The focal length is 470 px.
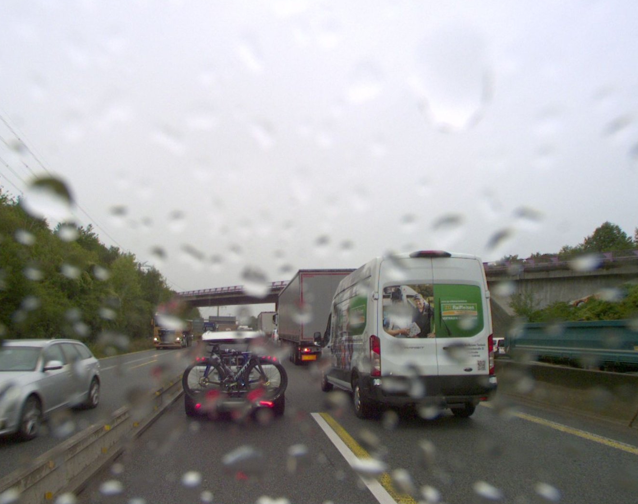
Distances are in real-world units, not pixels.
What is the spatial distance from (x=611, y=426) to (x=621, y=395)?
2.25ft

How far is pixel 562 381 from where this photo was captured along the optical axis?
963cm

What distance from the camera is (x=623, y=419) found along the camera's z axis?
790cm

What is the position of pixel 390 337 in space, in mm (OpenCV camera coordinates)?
(1045, 1320, 7297)

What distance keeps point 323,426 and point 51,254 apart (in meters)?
36.8

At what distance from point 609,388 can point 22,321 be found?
1042 inches

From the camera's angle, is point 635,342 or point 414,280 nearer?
point 414,280

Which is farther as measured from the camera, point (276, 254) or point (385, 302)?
point (276, 254)

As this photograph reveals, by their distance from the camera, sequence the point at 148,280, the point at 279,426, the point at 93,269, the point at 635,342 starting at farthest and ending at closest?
the point at 148,280, the point at 93,269, the point at 635,342, the point at 279,426

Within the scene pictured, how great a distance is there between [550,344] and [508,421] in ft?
28.8

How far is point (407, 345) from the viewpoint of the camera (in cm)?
730

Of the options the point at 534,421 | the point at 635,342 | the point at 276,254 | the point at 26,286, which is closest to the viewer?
the point at 534,421

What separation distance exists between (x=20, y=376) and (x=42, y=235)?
128 feet

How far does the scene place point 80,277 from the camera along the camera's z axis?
121 ft

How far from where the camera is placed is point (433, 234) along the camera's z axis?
24.5 feet

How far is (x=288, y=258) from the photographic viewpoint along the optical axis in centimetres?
1869

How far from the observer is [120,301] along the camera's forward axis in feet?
129

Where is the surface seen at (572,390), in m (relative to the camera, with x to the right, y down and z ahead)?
(4.69, 2.63, 9.30)

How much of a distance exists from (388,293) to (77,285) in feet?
110

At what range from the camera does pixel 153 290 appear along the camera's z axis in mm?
64966

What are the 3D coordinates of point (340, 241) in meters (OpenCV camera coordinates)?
(0.69, -0.34, 18.99)

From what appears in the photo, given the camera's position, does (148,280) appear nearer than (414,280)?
No

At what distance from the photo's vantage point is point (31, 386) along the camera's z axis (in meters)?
6.71
